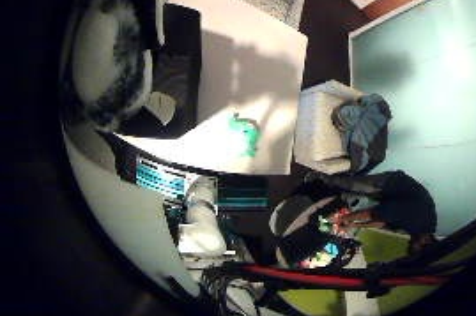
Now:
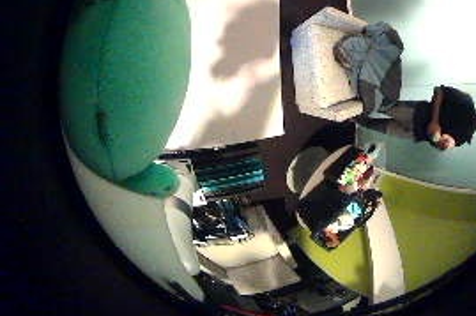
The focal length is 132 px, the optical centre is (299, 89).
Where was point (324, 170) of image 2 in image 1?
[309, 215]
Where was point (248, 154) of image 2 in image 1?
[259, 184]
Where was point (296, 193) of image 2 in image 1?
[276, 234]
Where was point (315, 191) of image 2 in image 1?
[299, 232]
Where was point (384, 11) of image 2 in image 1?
[382, 81]
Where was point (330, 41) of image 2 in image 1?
[329, 107]
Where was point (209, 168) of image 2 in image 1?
[228, 188]
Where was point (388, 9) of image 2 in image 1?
[385, 79]
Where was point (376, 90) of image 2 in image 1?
[363, 151]
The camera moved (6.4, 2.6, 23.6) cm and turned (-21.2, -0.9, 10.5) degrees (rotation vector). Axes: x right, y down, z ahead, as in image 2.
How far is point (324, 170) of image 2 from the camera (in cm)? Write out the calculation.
In image 1: (309, 215)
Lens distortion: too large to triangulate
Depth by eye ≈ 91.2 cm
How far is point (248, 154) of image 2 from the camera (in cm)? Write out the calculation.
In image 1: (259, 184)
Lens distortion: too large to triangulate
Depth by eye ≈ 40.8 cm
